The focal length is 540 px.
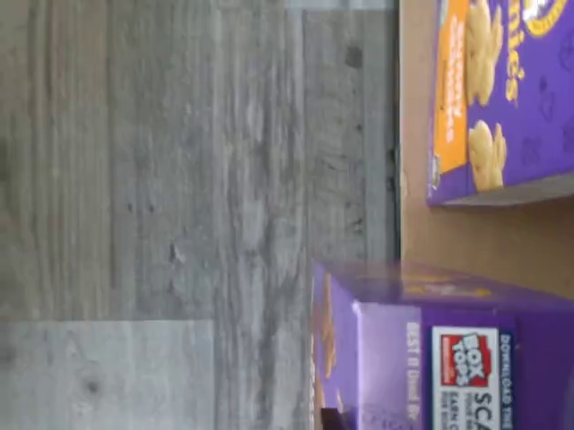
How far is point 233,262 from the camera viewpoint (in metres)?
0.431

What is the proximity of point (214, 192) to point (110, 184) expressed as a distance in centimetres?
8.2

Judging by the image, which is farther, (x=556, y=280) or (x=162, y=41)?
(x=162, y=41)

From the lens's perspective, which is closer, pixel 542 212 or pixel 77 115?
pixel 542 212

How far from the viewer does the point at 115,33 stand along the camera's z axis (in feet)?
1.423

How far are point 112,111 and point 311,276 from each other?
20.6cm

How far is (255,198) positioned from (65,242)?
154mm

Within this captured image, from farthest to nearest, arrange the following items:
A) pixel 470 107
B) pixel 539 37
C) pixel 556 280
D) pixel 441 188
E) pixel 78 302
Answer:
1. pixel 78 302
2. pixel 556 280
3. pixel 441 188
4. pixel 470 107
5. pixel 539 37

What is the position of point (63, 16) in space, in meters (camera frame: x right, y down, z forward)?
(-0.184, -0.166, 0.434)

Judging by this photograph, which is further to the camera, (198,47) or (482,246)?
(198,47)

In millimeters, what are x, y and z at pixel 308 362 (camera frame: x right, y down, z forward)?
(11, 110, 431)

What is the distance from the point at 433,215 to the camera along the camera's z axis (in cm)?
36.6

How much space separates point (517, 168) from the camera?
22.1 centimetres

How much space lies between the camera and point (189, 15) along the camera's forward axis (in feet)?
1.427

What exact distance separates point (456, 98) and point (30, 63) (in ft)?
1.088

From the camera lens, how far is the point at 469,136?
0.911 feet

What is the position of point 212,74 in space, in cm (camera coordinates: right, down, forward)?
(-6.6, -12.0, 43.4)

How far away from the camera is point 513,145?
225mm

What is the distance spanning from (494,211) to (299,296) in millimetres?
161

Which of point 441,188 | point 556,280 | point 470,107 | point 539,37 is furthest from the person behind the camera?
point 556,280

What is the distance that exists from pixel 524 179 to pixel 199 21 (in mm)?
310

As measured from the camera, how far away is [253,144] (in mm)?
433

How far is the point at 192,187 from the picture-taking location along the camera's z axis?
431 millimetres
